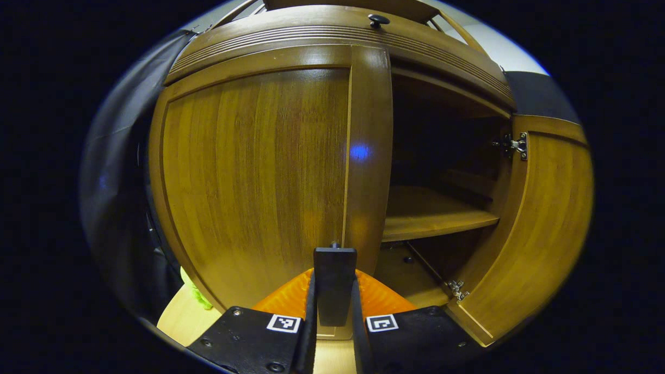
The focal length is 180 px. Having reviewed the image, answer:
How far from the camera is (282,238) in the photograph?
0.143 m

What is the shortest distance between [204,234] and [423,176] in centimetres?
51.7

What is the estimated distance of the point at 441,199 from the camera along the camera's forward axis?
303 mm

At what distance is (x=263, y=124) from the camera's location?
11.2cm

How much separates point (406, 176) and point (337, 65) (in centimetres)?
42.5

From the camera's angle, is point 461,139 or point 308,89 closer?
point 308,89

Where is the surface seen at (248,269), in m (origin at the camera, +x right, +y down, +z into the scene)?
(-0.096, 0.105, 0.161)

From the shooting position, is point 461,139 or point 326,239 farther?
point 461,139

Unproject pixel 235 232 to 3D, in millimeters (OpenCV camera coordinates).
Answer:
(-90, 47, 138)

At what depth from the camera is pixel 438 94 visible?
0.571 feet

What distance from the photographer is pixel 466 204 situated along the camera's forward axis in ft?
0.864

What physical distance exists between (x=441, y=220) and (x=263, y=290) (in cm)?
26.8

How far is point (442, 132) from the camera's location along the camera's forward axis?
355 mm

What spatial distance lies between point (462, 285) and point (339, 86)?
47.2cm

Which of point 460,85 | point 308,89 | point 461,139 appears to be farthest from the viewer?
point 461,139

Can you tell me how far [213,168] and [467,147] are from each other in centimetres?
42.7

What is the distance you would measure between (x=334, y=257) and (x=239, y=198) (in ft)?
0.301

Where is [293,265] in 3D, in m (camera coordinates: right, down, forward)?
(-0.041, 0.090, 0.158)

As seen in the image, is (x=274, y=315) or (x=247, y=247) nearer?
(x=274, y=315)

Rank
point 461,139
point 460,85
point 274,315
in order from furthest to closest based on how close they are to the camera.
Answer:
point 461,139
point 460,85
point 274,315

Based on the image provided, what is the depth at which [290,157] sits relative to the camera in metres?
0.121

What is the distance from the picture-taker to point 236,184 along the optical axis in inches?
4.90

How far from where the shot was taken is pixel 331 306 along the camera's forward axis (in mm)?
108
